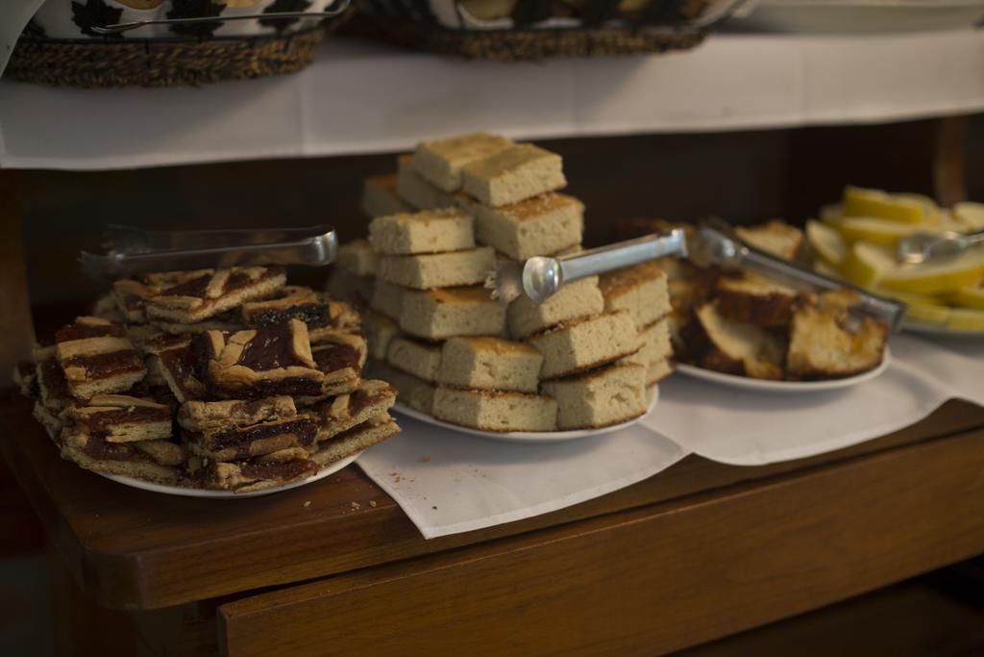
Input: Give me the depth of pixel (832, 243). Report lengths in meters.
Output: It's 1.75m away.
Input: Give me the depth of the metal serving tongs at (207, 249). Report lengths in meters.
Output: It's 1.32m away.
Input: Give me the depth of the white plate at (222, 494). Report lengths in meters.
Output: It's 1.19m away.
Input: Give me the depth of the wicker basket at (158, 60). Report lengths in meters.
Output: It's 1.29m away.
